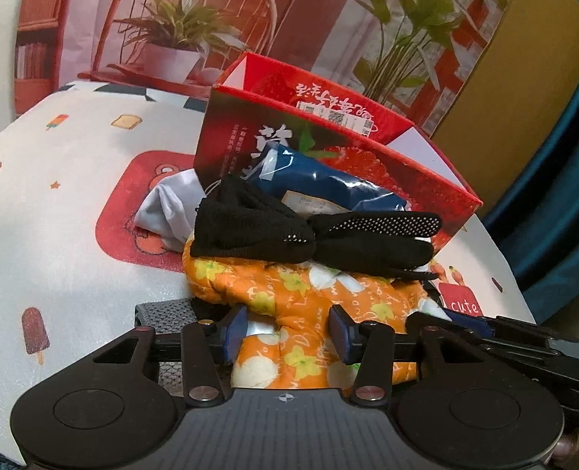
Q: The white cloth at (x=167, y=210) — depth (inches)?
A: Roughly 7.9 inches from the viewpoint.
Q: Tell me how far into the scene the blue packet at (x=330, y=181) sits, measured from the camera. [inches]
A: The blue packet at (x=330, y=181) sits about 7.8 inches away.
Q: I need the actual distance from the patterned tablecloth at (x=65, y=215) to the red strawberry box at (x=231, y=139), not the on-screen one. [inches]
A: 6.5 inches
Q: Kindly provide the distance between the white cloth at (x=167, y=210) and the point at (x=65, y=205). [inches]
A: Around 4.5 inches.
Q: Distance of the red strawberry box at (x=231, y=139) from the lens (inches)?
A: About 8.3 inches from the camera.
